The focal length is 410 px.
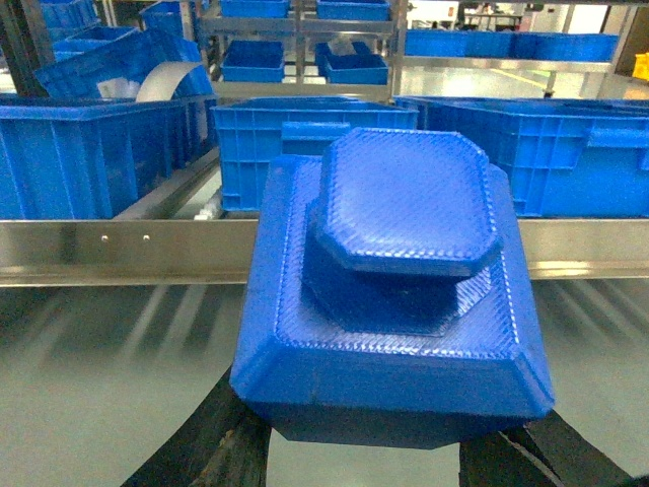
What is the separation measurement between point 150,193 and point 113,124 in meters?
0.137

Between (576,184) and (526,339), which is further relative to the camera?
(576,184)

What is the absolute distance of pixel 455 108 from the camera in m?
0.857

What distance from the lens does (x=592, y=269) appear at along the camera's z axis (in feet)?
2.132

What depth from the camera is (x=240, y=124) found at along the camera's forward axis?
1.978 ft

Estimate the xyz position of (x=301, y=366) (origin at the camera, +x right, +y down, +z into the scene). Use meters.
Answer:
(-0.005, 0.017, 0.061)

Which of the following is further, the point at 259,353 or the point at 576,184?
the point at 576,184

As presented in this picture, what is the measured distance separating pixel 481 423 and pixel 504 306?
0.070 feet

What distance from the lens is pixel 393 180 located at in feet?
0.209

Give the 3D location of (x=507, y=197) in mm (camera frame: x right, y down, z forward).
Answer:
(28, -9, 66)

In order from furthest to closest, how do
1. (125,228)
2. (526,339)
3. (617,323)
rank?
1. (617,323)
2. (125,228)
3. (526,339)

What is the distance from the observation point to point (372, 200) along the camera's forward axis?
0.199 feet

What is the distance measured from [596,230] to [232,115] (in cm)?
57.2

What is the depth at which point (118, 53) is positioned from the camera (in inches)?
37.37

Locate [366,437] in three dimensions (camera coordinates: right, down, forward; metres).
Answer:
(0.007, 0.037, 0.082)

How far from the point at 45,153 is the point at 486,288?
632 millimetres

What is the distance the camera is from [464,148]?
0.071 meters

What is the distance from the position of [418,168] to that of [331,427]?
0.050 metres

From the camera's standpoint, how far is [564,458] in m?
0.061

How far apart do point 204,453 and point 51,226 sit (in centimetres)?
62.8

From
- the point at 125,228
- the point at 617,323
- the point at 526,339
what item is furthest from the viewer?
the point at 617,323

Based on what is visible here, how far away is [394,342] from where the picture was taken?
2.43 inches
